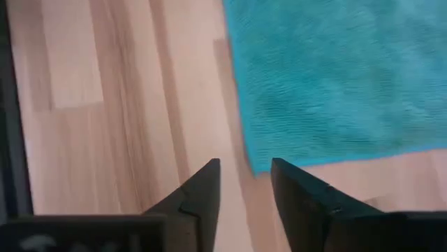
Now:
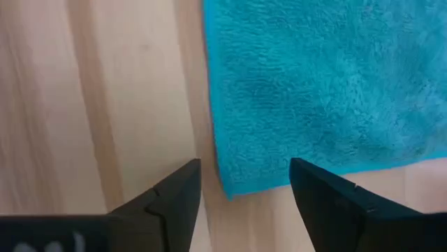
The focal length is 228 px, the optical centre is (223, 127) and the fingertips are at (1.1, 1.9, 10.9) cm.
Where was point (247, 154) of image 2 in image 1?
[266, 146]
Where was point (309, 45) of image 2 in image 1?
[302, 73]
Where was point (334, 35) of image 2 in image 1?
[318, 65]
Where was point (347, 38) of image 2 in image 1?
[328, 66]
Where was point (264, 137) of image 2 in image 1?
[277, 135]
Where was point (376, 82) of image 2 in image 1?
[355, 95]
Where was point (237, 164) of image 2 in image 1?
[259, 153]
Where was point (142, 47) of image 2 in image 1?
[199, 83]
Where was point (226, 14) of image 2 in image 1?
[247, 61]
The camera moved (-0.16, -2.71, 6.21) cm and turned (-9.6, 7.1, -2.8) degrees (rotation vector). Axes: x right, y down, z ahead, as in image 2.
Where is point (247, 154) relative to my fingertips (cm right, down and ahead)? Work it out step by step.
Match in image 1: (266, 146)
Lens distortion: small
With the camera's turn undone = (266, 146) rotated by (9.6, -7.1, 2.8) degrees = (237, 109)
Shift in y = 109 - 154 = -45 px
Pixels from centre = 109 - 127 = -18 px
Depth = (focal length * move down - pixels from centre * move ahead) / shift = (228 * (-2.71) - (-18) * 6.21) / (-45) = (-617.88 - (-111.78)) / (-45) = -506.1 / (-45) = 11.2 cm
Right of the camera = (x - centre x) * depth / focal length = (247 - 223) * 11.2 / 228 = 1.2 cm
Down from the camera = (y - centre y) * depth / focal length = (154 - 127) * 11.2 / 228 = 1.3 cm
Offset = (right, down, depth) - fingertips = (1.2, 1.3, 11.2) - (1.1, 1.9, 10.9) = (0.1, -0.6, 0.3) cm
If I closed now, would that point be between the fingertips? yes
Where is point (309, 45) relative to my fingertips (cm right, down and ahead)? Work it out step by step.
Match in image 1: (302, 73)
Lens distortion: small
With the camera's turn undone = (302, 73) rotated by (9.6, -7.1, 2.8) degrees = (278, 37)
Shift in x = 278 - 309 = -31 px
Pixels from centre = 278 - 223 = 55 px
Depth = (focal length * move right - pixels from centre * move ahead) / shift = (228 * (-0.16) - 55 * 6.21) / (-31) = (-36.48 - 341.55) / (-31) = -378.03 / (-31) = 12.2 cm
Right of the camera = (x - centre x) * depth / focal length = (309 - 223) * 12.2 / 228 = 4.6 cm
Down from the camera = (y - centre y) * depth / focal length = (45 - 127) * 12.2 / 228 = -4.4 cm
Offset = (right, down, depth) - fingertips = (4.6, -4.4, 12.2) - (1.1, 1.9, 10.9) = (3.5, -6.3, 1.3) cm
If I closed now, would that point be between the fingertips? no
